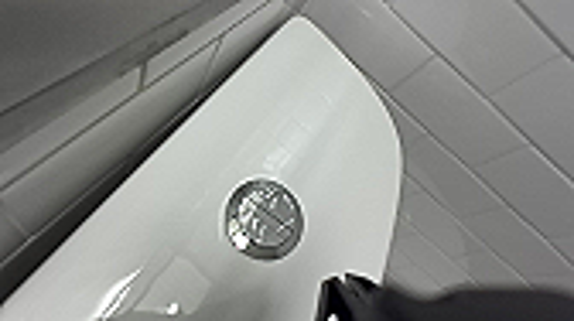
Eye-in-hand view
The real-world width of the round chrome flush button is close to six centimetres.
The distance from the camera to the round chrome flush button is twenty-two centimetres.
Measured in 3D, the distance from the round chrome flush button at x=264, y=220 to the white toilet at x=196, y=247 is five centimetres.
